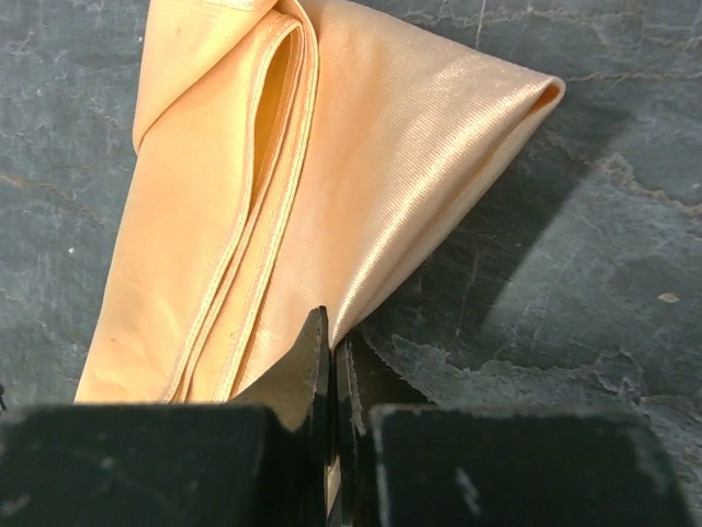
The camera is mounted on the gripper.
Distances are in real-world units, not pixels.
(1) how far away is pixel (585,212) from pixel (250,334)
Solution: around 4.8 inches
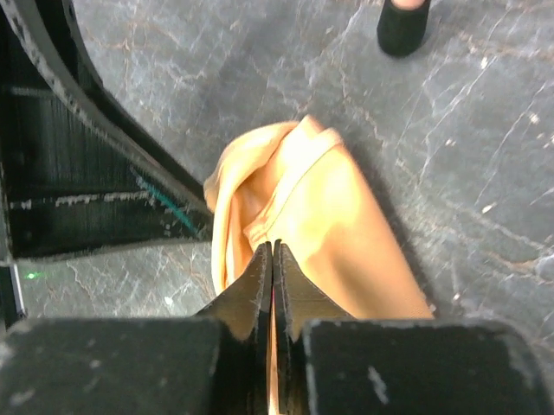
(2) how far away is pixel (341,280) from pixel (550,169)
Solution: around 3.4 inches
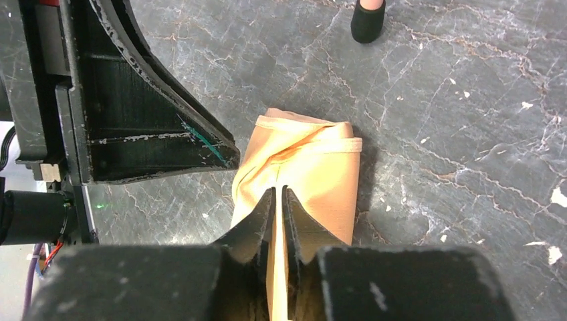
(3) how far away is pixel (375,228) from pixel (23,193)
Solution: around 15.6 inches
